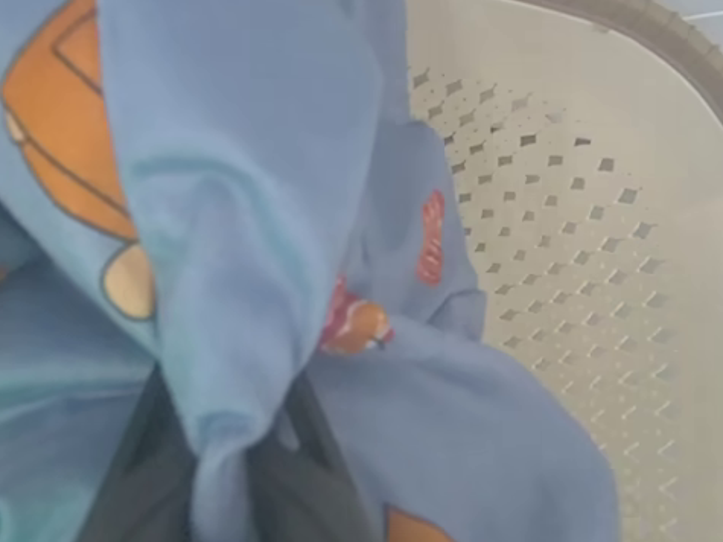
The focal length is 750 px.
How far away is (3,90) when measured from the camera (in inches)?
2.92

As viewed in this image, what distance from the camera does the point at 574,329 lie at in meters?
0.304

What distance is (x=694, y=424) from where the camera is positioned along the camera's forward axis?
25.6 centimetres

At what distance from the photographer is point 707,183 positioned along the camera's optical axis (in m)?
0.248

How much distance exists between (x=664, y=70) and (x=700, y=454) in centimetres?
11.9

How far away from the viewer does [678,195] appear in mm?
258

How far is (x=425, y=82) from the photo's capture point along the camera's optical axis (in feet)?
0.870

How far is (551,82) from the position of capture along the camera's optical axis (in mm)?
258

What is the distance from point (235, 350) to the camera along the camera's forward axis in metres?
0.077

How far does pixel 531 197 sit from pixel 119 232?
25.0 cm

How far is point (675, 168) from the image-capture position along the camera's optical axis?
0.255 m

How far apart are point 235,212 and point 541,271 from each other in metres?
0.256

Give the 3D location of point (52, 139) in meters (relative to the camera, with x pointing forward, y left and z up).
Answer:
(0.076, 0.033, 0.014)

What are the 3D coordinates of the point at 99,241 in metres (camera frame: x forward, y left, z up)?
(0.078, 0.028, 0.003)

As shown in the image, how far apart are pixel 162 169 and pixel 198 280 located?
0.012 meters

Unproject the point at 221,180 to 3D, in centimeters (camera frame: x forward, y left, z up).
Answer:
(7.7, 1.5, 0.9)
